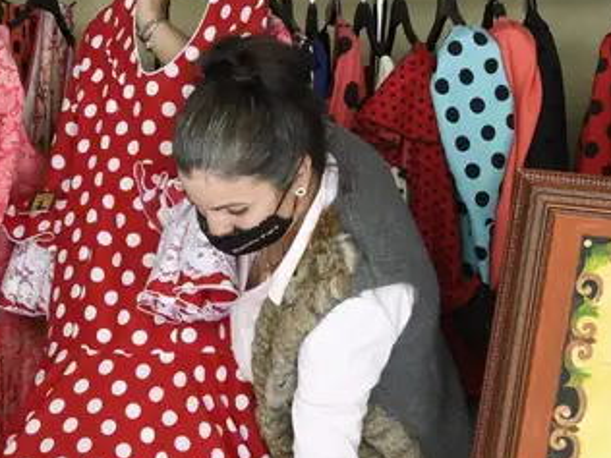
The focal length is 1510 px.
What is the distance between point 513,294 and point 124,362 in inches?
24.5

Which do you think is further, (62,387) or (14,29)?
(14,29)

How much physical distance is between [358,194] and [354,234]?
6cm

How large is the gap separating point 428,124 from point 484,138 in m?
0.10

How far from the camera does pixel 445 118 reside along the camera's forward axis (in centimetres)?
255

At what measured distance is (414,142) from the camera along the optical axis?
2587 mm

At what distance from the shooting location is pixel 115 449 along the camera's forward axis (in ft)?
7.36

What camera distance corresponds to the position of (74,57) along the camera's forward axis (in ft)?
9.05

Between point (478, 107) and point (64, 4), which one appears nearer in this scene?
point (478, 107)

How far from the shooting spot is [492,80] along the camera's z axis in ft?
8.33

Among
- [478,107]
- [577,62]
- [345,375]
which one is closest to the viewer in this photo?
[345,375]

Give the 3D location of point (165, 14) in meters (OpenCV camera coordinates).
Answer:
(-0.24, -0.36, 2.58)

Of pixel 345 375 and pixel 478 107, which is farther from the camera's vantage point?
pixel 478 107

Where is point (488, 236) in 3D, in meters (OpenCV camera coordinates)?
(0.30, 0.01, 2.56)

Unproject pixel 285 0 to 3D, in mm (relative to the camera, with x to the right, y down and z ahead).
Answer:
(-39, -410, 2765)

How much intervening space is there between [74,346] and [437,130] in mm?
708

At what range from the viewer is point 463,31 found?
2552mm

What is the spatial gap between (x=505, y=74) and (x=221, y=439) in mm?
790

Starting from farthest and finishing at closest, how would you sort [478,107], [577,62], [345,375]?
[577,62] → [478,107] → [345,375]

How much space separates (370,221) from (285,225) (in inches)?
4.8

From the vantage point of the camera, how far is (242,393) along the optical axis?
2309 millimetres

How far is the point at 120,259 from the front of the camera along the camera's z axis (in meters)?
2.40

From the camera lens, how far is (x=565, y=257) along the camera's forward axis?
208 cm
